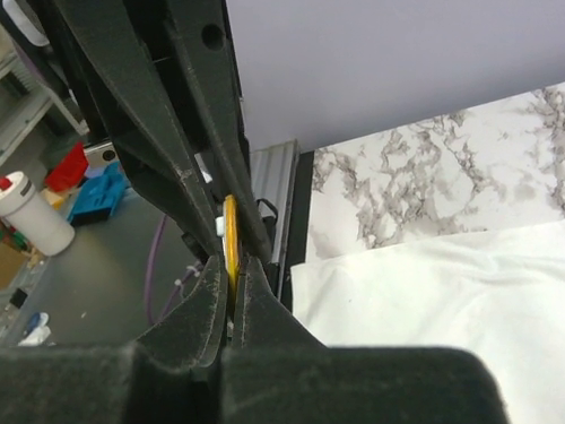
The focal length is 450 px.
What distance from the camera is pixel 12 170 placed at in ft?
8.150

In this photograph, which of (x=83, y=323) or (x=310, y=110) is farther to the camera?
(x=310, y=110)

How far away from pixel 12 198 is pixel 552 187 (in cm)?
82.6

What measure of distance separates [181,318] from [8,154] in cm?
251.5

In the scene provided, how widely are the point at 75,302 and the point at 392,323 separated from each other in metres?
0.528

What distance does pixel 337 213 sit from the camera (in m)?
0.638

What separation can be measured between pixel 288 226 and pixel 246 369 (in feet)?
2.058

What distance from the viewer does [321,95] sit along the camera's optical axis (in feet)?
2.414

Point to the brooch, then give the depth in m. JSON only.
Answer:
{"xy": [232, 238], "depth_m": 0.141}

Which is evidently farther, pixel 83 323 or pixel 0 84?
pixel 0 84

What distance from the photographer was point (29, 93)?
2.750 metres

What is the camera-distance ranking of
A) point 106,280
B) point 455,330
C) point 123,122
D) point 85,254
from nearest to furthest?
1. point 123,122
2. point 455,330
3. point 106,280
4. point 85,254

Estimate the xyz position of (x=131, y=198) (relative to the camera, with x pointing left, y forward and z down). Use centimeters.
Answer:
(31.1, 89.7, -2.8)

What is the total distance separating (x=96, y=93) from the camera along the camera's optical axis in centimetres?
16.7

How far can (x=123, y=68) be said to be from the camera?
145 millimetres

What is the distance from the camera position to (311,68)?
2.307 feet

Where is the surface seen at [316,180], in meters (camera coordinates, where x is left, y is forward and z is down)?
(-0.054, 0.709, -0.050)

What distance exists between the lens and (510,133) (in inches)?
24.15
